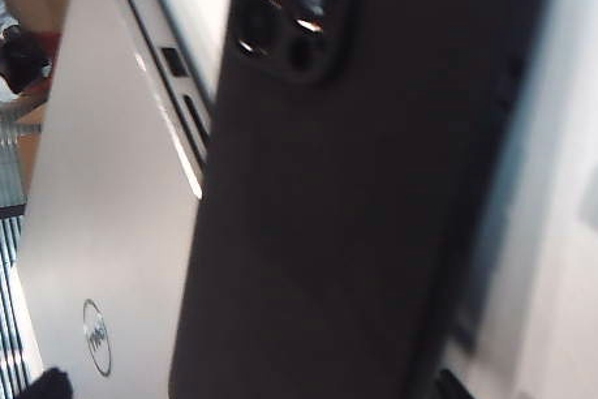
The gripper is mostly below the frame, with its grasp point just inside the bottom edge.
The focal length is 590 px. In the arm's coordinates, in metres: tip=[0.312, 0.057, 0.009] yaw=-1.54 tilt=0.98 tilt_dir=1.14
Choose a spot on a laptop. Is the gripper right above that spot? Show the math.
Laptop: at (115, 189)
Where the gripper would land: (431, 327)
Offset right in the image ~ -0.168 m
Offset up in the image ~ -0.002 m
Image right, in the arm's axes = (cos(yaw), sin(yaw)) = (cos(-1.54), sin(-1.54)) = (0.031, -1.000)
Image up, in the arm's axes = (-sin(yaw), cos(yaw)) = (1.000, 0.031)
Move = offset right * image right + offset up * image up = -0.168 * (0.031, -1.000) + (-0.002) * (1.000, 0.031) = (-0.007, 0.168) m
Goal = tip + move = (0.312, 0.057) + (-0.007, 0.168) = (0.305, 0.225) m
Distance to move = sqrt((-0.007)**2 + 0.168**2) = 0.168 m
Lined up (within 0.02 m)? 0.168 >= 0.02, so no
